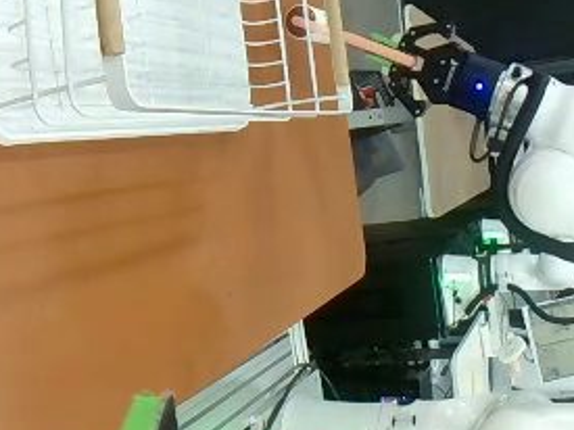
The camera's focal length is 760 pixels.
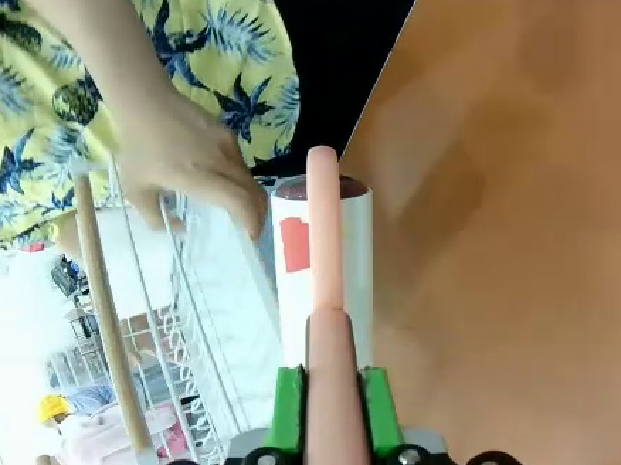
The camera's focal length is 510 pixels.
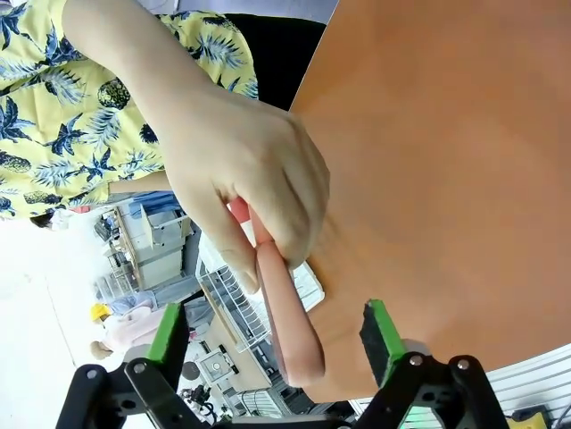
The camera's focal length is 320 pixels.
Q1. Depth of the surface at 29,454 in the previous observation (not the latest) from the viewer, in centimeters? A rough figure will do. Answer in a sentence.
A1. The depth at the surface at 29,454 in the previous observation (not the latest) is 442 cm.

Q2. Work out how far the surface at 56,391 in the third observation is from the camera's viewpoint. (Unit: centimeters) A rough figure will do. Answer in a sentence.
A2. From where the picture was taken, the surface at 56,391 in the third observation is about 367 cm away.

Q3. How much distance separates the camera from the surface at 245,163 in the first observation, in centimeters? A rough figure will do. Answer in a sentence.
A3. Measured from the camera, the surface at 245,163 in the first observation is 86 cm away.

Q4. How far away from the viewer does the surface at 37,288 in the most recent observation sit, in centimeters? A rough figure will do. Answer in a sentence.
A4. Looking through the camera, the surface at 37,288 in the most recent observation is about 430 cm away.

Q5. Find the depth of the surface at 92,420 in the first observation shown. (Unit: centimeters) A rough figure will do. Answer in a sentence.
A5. Seen from the camera, the surface at 92,420 in the first observation shown lies at a depth of 56 cm.

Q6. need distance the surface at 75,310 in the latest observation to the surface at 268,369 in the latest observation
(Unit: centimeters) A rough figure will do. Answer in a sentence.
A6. The segment joining the surface at 75,310 in the latest observation and the surface at 268,369 in the latest observation has a length of 434 cm.

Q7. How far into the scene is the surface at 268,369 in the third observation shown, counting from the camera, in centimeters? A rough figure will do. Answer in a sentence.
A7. From where the picture was taken, the surface at 268,369 in the third observation shown is about 189 cm away.

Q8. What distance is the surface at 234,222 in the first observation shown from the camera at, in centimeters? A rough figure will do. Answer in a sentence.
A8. From the look of it, the surface at 234,222 in the first observation shown is 82 cm from the camera.

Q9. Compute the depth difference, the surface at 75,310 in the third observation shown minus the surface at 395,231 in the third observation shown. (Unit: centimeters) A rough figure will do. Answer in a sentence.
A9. How much farther the surface at 75,310 in the third observation shown is than the surface at 395,231 in the third observation shown from the camera: 397 cm.

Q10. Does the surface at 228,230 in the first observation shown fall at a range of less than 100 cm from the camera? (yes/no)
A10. yes

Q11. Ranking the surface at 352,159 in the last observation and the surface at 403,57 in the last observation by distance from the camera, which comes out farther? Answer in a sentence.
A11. Of the surface at 352,159 in the last observation and the surface at 403,57 in the last observation, the one sitting further away is the surface at 352,159 in the last observation.

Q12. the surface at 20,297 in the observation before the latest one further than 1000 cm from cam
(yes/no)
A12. no

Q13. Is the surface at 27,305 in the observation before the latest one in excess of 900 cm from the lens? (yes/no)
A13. no

